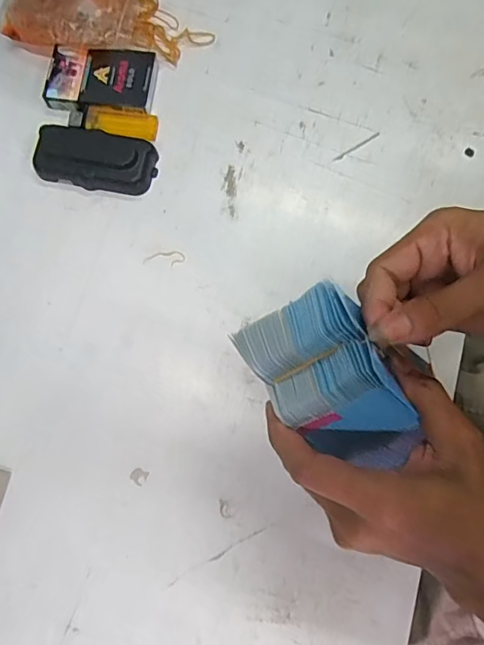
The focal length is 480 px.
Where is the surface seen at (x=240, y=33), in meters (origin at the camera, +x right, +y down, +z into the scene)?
(-0.002, -0.293, 0.484)

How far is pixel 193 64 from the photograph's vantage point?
0.47 m

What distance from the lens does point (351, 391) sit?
0.815ft

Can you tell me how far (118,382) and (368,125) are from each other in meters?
0.33

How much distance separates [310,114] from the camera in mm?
455

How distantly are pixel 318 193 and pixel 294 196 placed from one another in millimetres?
23

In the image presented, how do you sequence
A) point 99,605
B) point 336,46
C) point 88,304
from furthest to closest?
1. point 336,46
2. point 88,304
3. point 99,605

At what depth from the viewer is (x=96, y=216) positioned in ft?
1.42

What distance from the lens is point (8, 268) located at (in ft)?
1.39

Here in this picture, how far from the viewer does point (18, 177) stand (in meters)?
0.44

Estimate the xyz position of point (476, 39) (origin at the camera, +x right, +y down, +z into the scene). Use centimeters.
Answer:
(23.2, -27.9, 47.2)

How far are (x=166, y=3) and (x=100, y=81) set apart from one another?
0.377 feet

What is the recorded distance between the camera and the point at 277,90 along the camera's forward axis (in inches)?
18.25

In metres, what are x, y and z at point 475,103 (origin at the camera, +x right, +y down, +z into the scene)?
(0.222, -0.209, 0.455)

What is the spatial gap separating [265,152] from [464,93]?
20.0cm

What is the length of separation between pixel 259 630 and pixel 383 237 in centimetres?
33.6

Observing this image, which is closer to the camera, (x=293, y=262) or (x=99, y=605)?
(x=99, y=605)

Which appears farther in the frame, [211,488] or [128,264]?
[128,264]

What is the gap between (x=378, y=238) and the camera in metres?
0.43

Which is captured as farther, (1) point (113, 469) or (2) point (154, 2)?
(2) point (154, 2)

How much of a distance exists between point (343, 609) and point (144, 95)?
1.551 feet

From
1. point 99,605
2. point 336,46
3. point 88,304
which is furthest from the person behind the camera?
point 336,46

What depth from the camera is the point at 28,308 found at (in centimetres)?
41.5
